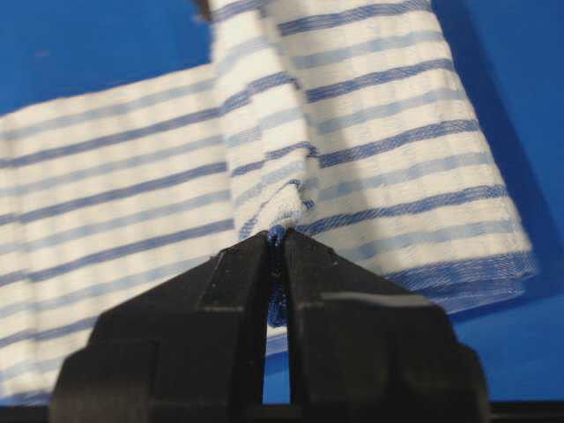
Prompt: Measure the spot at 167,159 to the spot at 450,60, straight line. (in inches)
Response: 5.2 in.

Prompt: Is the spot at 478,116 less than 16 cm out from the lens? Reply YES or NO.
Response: NO.

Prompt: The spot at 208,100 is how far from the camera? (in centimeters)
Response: 26.2 cm.

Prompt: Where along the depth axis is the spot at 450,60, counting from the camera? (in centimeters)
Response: 24.9 cm.

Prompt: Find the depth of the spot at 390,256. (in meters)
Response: 0.227 m.

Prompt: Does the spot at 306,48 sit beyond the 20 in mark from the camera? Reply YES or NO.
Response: NO.

